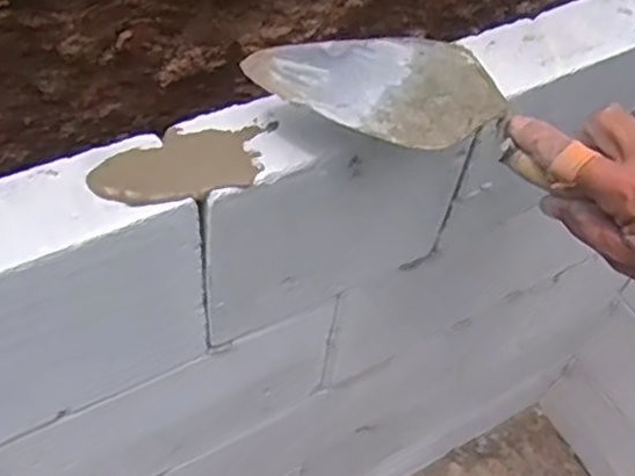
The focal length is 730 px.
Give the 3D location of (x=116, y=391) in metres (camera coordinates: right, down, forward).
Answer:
(-0.168, 0.128, 0.611)

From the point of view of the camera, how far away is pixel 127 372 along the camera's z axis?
600 mm

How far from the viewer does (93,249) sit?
0.47m

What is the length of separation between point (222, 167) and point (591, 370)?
990 mm

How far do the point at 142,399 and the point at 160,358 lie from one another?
0.06 metres

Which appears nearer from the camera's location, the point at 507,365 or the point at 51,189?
the point at 51,189

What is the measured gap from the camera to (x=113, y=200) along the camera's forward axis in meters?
0.47

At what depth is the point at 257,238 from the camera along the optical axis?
543 mm

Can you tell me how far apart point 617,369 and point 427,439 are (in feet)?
1.15

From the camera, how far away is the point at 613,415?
1.28 meters

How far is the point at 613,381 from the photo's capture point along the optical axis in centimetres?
123.8

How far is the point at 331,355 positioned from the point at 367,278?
0.12 m

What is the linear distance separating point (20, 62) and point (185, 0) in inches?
4.60

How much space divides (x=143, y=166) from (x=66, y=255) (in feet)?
0.26

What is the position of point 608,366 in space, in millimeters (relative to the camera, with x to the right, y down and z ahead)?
(487, 215, 1232)

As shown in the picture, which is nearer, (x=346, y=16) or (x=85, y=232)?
(x=85, y=232)

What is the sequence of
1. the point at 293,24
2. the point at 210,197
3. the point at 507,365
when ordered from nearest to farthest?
the point at 210,197 < the point at 293,24 < the point at 507,365

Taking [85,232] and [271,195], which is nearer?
[85,232]

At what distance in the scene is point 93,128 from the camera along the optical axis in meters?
0.53

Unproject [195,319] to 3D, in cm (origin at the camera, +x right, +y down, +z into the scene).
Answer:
(-9.8, 6.6, 59.0)

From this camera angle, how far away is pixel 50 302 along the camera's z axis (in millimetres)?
493

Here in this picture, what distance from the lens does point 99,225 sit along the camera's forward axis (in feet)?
1.51

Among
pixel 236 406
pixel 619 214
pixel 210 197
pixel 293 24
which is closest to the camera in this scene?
pixel 619 214
